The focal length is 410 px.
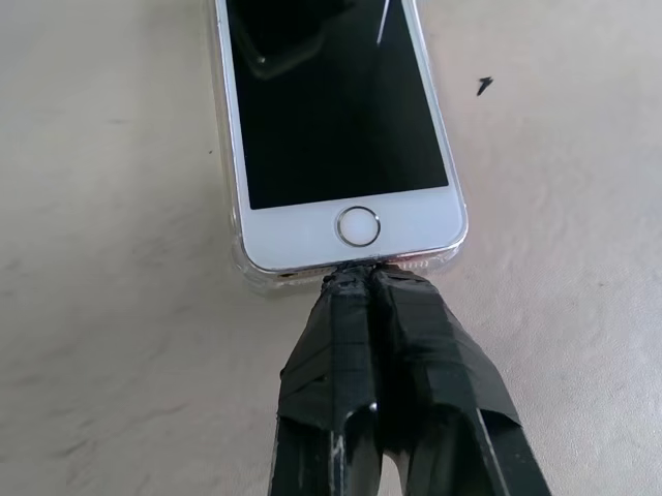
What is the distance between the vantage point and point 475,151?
12.3 cm

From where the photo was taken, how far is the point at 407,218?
105 mm

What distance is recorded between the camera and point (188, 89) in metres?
0.117

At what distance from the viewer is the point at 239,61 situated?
11.4cm

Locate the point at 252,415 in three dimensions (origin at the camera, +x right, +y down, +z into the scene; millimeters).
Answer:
(-18, 42, 100)

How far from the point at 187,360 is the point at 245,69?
8.0cm

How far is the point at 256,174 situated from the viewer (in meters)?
0.103

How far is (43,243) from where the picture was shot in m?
0.106

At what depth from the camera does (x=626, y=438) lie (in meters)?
0.107

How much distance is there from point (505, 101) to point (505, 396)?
3.94 inches

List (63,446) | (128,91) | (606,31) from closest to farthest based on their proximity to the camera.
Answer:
(63,446) → (128,91) → (606,31)

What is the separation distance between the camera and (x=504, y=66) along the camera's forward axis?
5.16 inches

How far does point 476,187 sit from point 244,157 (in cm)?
6.7

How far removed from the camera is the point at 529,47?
5.28 inches

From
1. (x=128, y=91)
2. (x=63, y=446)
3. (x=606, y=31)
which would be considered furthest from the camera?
(x=606, y=31)

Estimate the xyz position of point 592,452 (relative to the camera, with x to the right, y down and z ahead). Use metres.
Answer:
(0.069, 0.053, 0.105)

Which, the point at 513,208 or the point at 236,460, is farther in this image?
the point at 513,208

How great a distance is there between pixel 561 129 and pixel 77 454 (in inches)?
6.39

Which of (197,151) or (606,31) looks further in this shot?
(606,31)

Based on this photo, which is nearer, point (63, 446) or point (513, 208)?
point (63, 446)

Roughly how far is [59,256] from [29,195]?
0.063ft

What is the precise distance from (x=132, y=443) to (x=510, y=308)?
0.338ft

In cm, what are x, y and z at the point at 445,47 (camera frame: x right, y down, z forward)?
(3.8, -6.4, 13.0)
